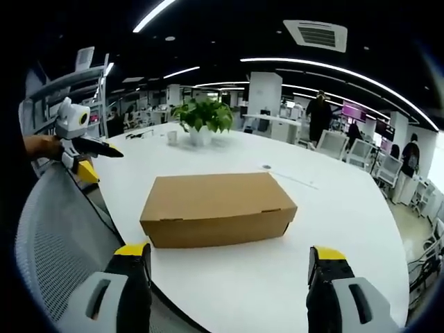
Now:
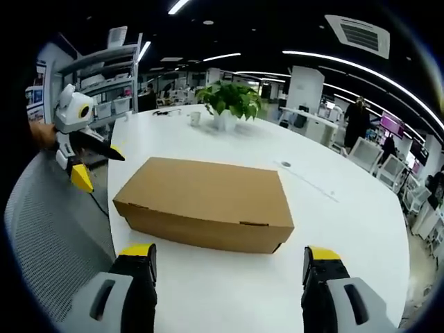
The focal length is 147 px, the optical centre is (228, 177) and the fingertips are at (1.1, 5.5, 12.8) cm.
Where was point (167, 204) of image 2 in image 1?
[194, 212]
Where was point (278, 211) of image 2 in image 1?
[281, 199]
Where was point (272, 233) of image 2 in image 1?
[281, 216]
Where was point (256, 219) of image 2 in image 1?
[268, 207]
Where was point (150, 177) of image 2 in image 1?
[164, 194]
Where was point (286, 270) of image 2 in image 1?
[296, 246]
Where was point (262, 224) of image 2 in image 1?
[275, 209]
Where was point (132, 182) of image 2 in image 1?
[150, 201]
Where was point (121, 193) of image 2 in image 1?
[146, 213]
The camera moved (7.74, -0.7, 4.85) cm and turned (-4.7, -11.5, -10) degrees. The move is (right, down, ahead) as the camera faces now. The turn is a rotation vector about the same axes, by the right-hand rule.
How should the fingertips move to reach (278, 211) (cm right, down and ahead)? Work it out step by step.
Match in image 1: (281, 199)
Lens distortion: small
With the camera's turn undone = (281, 199) rotated by (4.7, 11.5, 10) degrees = (312, 201)
Disparity in x = 312 - 278 = 34 px
Pixels from centre = 312 - 228 = 84 px
Depth = (focal length · move right - pixels from centre · move ahead) / disparity = (147 · 7.74 - 84 · 4.85) / 34 = (1137.78 - 407.4) / 34 = 730.38 / 34 = 21.5 cm
Right of the camera ≈ 7.8 cm
Down from the camera ≈ 5.3 cm
From the fingertips = (right, down, depth) - fingertips = (7.8, 5.3, 21.5) - (1.1, 5.5, 12.8) = (6.7, -0.2, 8.7) cm
Between the fingers? no
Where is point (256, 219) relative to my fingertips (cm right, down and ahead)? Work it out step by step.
Match in image 1: (268, 207)
Lens distortion: small
With the camera's turn undone = (268, 207) rotated by (4.7, 11.5, 10) degrees = (296, 206)
Disparity in x = 296 - 256 = 40 px
Pixels from centre = 296 - 228 = 68 px
Depth = (focal length · move right - pixels from centre · move ahead) / disparity = (147 · 7.74 - 68 · 4.85) / 40 = (1137.78 - 329.8) / 40 = 807.98 / 40 = 20.2 cm
Right of the camera ≈ 4.0 cm
Down from the camera ≈ 5.9 cm
From the fingertips = (right, down, depth) - fingertips = (4.0, 5.9, 20.2) - (1.1, 5.5, 12.8) = (2.9, 0.4, 7.4) cm
Between the fingers? no
